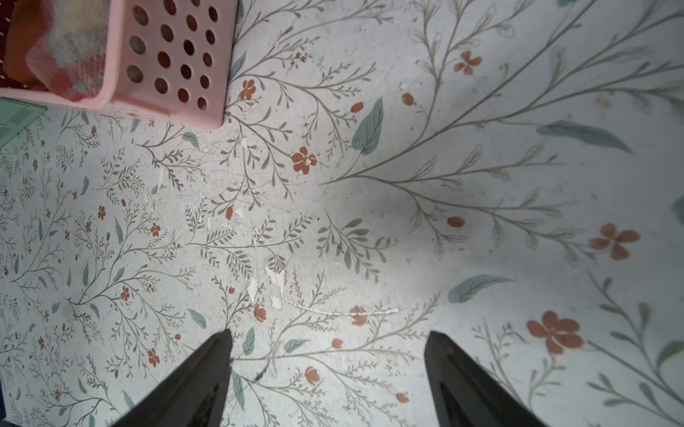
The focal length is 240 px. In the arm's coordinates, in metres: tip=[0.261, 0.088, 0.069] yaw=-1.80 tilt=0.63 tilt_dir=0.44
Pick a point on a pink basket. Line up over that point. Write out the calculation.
Pink basket: pixel (167, 80)
Going straight down, the gripper lands at: (377, 296)
Offset right in the image ≈ -0.131 m
Offset up in the image ≈ 0.133 m
Image right, in the arm's axes = (cos(yaw), sin(yaw)) = (cos(-1.80), sin(-1.80)) = (-0.227, -0.974)
Image up, in the arm's axes = (-sin(yaw), cos(yaw)) = (0.974, -0.227)
Move = offset right · image right + offset up · image up = -0.131 · (-0.227, -0.974) + 0.133 · (0.974, -0.227) = (0.159, 0.097) m
Target = tip + move = (0.261, 0.088) + (0.159, 0.097) = (0.420, 0.185) m
Length of the move = √(0.159² + 0.097²) = 0.186 m
Lined up already (within 0.02 m)? 0.186 ≥ 0.02, so no
